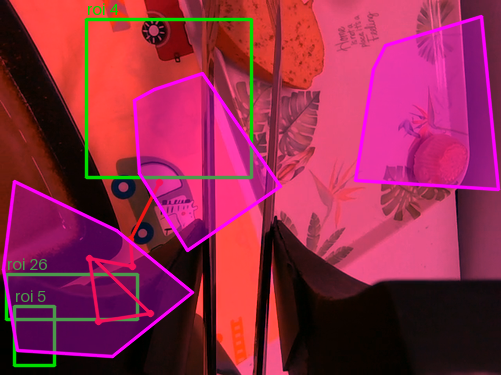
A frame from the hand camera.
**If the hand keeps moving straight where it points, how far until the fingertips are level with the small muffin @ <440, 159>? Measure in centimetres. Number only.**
17.0

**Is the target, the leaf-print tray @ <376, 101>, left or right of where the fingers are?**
right

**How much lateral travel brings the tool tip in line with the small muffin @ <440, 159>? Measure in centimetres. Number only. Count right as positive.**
22.4

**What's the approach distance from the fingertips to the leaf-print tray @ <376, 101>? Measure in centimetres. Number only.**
21.0

